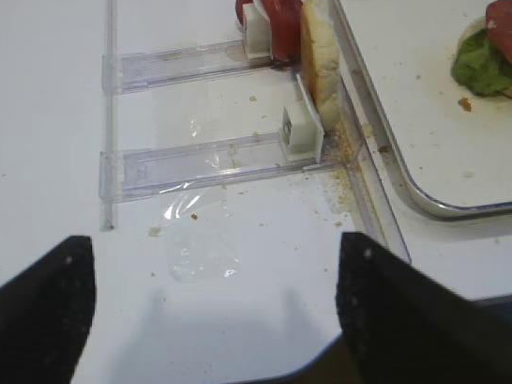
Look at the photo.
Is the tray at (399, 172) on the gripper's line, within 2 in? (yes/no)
no
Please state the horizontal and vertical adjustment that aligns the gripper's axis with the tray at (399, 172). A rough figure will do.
right: 0.13 m, down: 0.05 m
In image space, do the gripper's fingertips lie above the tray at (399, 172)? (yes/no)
no
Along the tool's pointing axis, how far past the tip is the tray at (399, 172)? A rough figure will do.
0.18 m
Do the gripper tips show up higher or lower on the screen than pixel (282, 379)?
higher
